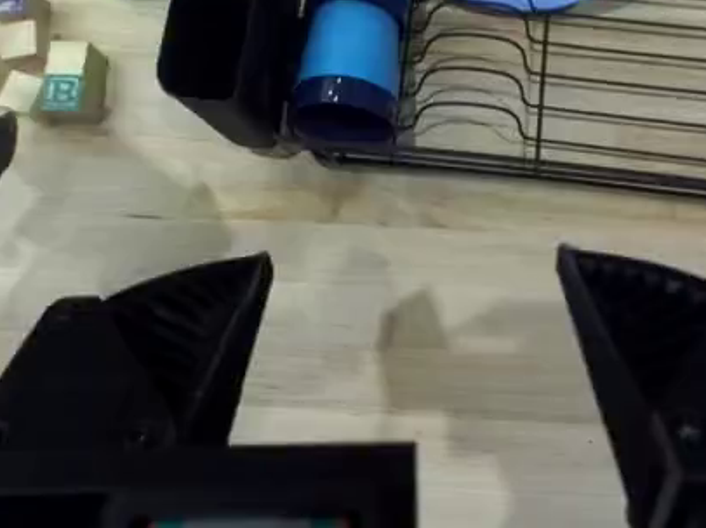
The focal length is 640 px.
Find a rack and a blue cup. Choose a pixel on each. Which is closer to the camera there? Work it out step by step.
Rack: pixel (654, 92), depth ≈ 50.7 cm
Blue cup: pixel (346, 91), depth ≈ 41.4 cm
Comparison: 41.4 < 50.7
Answer: blue cup
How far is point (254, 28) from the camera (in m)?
0.395
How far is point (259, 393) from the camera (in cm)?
46.2
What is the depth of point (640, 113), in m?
0.502
